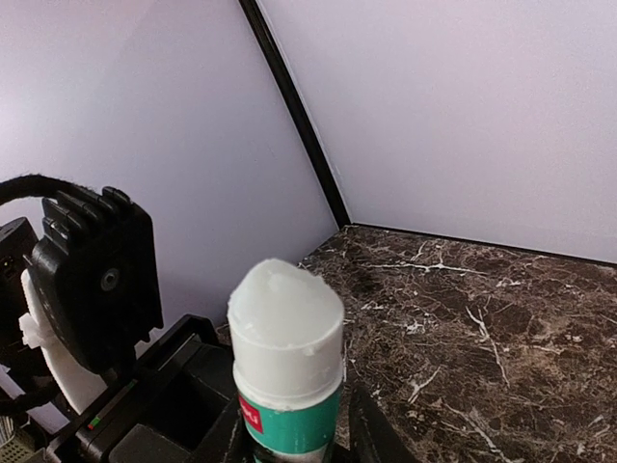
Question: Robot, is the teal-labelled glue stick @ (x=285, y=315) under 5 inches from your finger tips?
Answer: yes

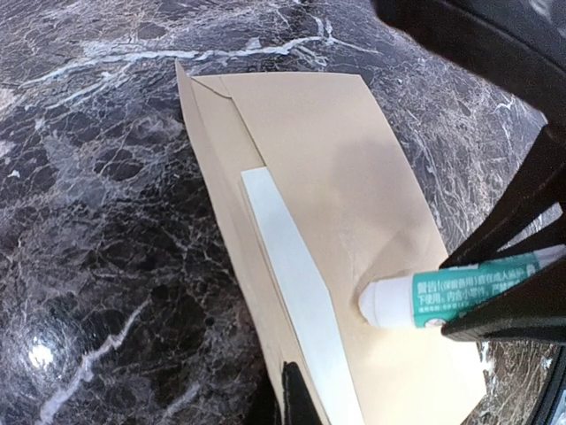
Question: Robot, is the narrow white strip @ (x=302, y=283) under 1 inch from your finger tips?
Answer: no

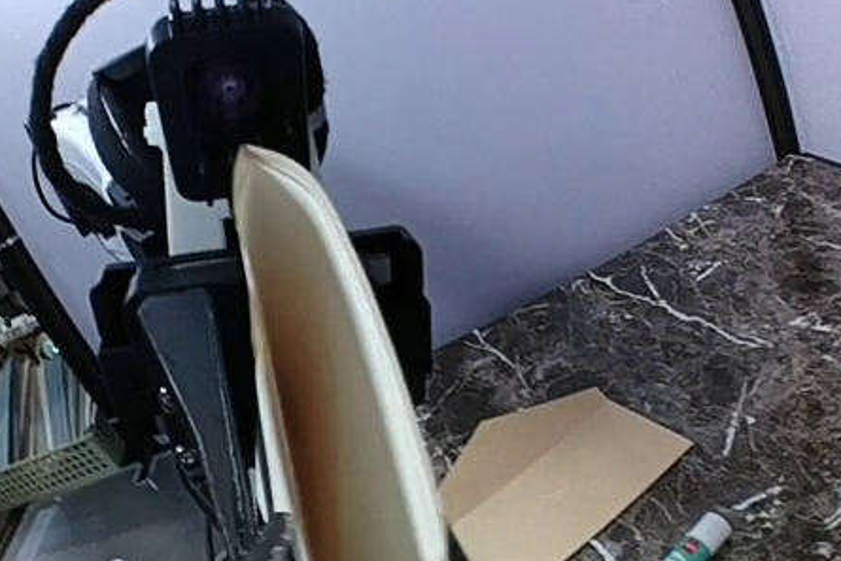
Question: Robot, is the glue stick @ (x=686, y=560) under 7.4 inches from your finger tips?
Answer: no

